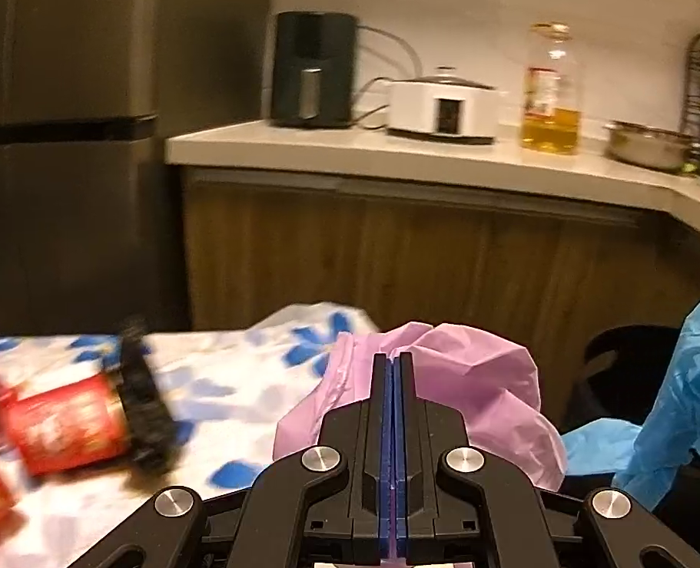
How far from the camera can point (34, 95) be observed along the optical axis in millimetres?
719

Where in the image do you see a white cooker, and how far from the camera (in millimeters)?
(446, 110), 965 millimeters

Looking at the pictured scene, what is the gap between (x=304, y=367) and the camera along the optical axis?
1.528 ft

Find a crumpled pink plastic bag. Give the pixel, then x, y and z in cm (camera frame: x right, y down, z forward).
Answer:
(476,379), at (3.5, 2.7, 12.6)

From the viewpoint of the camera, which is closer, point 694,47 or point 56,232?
point 56,232

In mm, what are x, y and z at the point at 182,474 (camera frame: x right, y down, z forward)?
(-118, 133, 292)

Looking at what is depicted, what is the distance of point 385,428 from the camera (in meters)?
0.10

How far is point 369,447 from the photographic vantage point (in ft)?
0.29

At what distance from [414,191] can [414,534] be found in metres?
0.79

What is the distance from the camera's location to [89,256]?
832mm

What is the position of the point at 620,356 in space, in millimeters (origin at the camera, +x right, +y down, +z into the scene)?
(256, 74, 390)

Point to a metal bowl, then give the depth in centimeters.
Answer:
(649,145), 98.4 centimeters

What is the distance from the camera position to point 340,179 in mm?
835

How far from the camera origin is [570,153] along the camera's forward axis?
1045 mm

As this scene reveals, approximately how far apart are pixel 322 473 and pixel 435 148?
856 millimetres

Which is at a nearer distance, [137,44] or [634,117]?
[137,44]

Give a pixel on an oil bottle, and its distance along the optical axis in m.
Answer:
(553, 91), 0.989 m

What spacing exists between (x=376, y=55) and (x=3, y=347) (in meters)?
1.18

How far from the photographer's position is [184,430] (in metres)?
0.34

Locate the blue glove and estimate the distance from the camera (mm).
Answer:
[699,379], 133 mm

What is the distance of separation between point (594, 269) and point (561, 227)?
0.374ft

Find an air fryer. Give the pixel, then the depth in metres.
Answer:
[315,80], 1.024 metres
